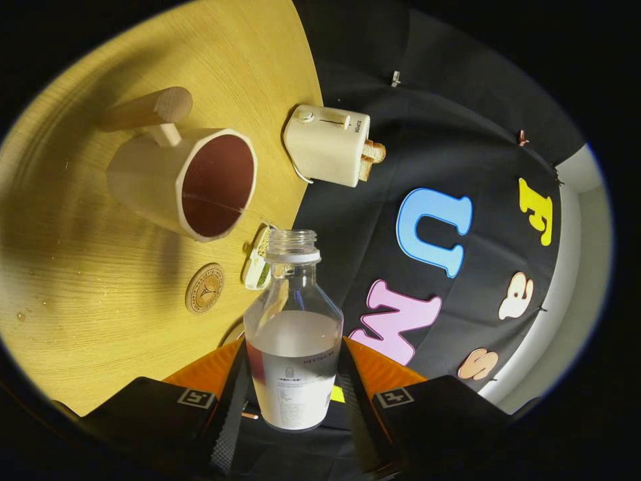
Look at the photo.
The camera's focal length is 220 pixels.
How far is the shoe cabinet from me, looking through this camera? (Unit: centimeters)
no shoe cabinet visible
Can you tell how far the round coaster is from the camera? (Unit: centimeters)
about 27.6 cm
Give the pixel coordinates of the bottle.
(294, 333)
How far away does the surface at (256, 242) sit from the point where this was shot? (Unit: centimeters)
about 40.8 cm
